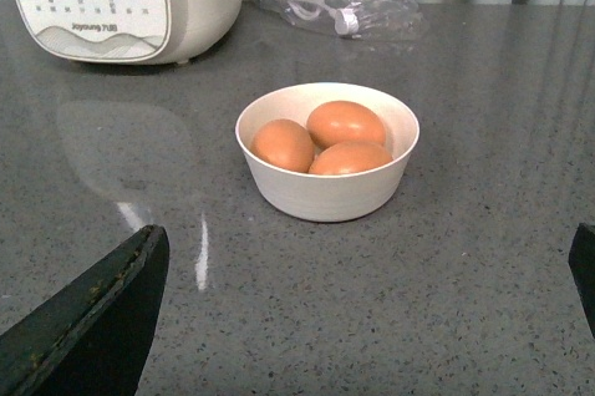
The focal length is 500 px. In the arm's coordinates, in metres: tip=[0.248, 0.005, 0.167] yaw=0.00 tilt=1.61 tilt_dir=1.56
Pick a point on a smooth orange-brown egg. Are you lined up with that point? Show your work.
Smooth orange-brown egg: at (350, 156)
Where the gripper would land if lowered straight down: below the image
Error right in the image ~ 0.008 m
Error up in the image ~ 0.173 m
Image right, in the arm's axes = (cos(yaw), sin(yaw)) = (cos(0.00), sin(0.00)) = (1.000, 0.000)
Image up, in the arm's axes = (-sin(yaw), cos(yaw)) = (0.000, 1.000)
Move = error right * image right + error up * image up = 0.008 * (1.000, 0.000) + 0.173 * (0.000, 1.000) = (0.008, 0.173) m
Goal = tip + move = (0.248, 0.005) + (0.008, 0.173) = (0.256, 0.178) m
Distance to move = sqrt(0.008**2 + 0.173**2) = 0.173 m
Lined up (within 0.02 m)? 0.173 >= 0.02, so no
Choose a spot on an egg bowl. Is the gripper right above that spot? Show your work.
Egg bowl: at (311, 197)
Where the gripper would land if lowered straight down: below the image
Error right in the image ~ -0.015 m
Error up in the image ~ 0.155 m
Image right, in the arm's axes = (cos(yaw), sin(yaw)) = (cos(0.00), sin(0.00)) = (1.000, 0.000)
Image up, in the arm's axes = (-sin(yaw), cos(yaw)) = (0.000, 1.000)
Move = error right * image right + error up * image up = -0.015 * (1.000, 0.000) + 0.155 * (0.000, 1.000) = (-0.015, 0.155) m
Goal = tip + move = (0.248, 0.005) + (-0.015, 0.155) = (0.233, 0.160) m
Distance to move = sqrt((-0.015)**2 + 0.155**2) = 0.156 m
Lined up (within 0.02 m)? 0.156 >= 0.02, so no
